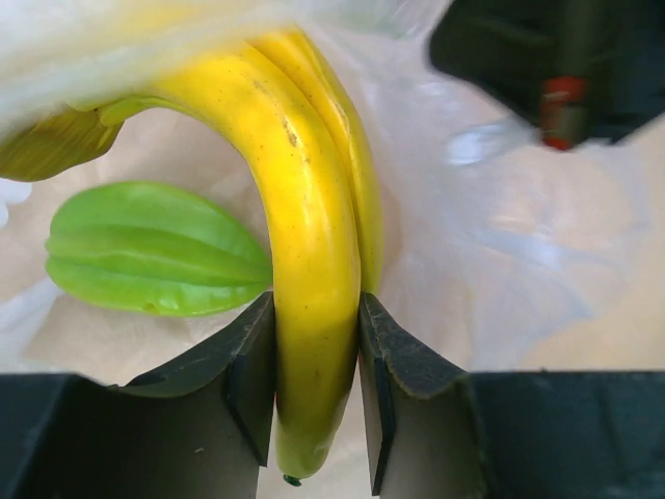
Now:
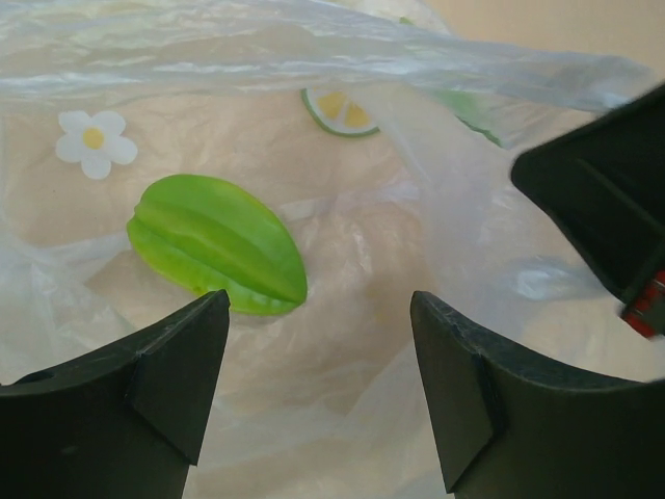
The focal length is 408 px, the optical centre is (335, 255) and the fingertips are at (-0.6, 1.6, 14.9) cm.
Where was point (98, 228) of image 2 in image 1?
[22, 281]
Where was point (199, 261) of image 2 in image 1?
[142, 276]
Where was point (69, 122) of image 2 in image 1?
out of view
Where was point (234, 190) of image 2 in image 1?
[151, 188]
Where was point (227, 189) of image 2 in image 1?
[142, 190]
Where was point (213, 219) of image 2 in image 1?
[133, 226]
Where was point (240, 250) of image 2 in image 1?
[177, 248]
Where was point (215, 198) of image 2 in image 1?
[131, 203]
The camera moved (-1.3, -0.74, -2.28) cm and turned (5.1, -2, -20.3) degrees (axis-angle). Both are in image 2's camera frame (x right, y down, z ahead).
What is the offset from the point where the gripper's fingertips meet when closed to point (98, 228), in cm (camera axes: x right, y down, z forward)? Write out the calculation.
Same point in image 1: (22, 281)
Lens distortion: small
Without the rotation = (22, 281) rotated by (-5.1, 2, 20.3) degrees = (48, 211)
Disparity in x = 48 − 98 = -50 px
Pixels from centre = 48 − 335 = -287 px
Depth = (focal length × move right − pixels from centre × move ahead) / disparity = (408 × (-1.3) − (-287) × (-2.28)) / (-50) = (-530.4 − 654.36) / (-50) = -1184.76 / (-50) = 23.7 cm
Right of the camera ≈ -14.0 cm
Down from the camera ≈ -1.6 cm
From the fingertips = (right, down, depth) − fingertips = (-14.0, -1.6, 23.7) − (-0.6, 1.6, 14.9) = (-13.4, -3.2, 8.8) cm
Between the fingers? no
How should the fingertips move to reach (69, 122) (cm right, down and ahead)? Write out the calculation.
Same point in image 1: out of view, so can't triangulate
Estimated depth ≈ 23.4 cm
Right of the camera ≈ -15.5 cm
Down from the camera ≈ -7.8 cm
From the fingertips = (right, down, depth) − fingertips = (-15.5, -7.8, 23.4) − (-0.6, 1.6, 14.9) = (-14.9, -9.4, 8.5) cm
Between the fingers? no
